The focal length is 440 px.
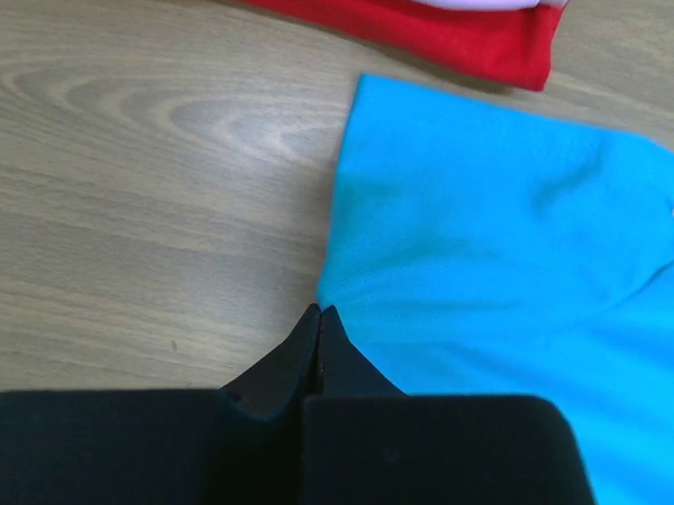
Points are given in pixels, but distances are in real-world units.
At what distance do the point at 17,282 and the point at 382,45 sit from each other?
0.199 metres

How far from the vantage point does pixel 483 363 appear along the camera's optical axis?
0.663ft

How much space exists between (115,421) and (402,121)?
7.02 inches

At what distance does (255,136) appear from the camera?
19.4 centimetres

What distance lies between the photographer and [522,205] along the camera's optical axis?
0.192 meters

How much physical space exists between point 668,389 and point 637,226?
0.083m

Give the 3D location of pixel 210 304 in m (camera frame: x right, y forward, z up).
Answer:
(-0.060, 0.207, -0.025)

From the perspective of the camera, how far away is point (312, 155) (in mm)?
196

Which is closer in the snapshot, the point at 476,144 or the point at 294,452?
the point at 294,452

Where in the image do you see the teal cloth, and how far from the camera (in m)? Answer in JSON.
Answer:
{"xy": [507, 244], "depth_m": 0.191}

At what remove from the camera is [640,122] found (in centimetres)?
19.5

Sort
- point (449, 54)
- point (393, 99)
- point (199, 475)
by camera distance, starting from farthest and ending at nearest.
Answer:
point (393, 99) → point (449, 54) → point (199, 475)

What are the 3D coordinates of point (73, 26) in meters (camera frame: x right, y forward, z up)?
(-0.111, 0.186, 0.095)

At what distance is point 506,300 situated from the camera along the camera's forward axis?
0.626 feet

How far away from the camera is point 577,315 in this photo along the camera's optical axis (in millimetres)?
197

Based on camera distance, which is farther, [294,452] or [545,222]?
[545,222]

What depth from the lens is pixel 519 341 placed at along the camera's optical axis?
7.89 inches

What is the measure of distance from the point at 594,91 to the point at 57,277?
25.8 centimetres
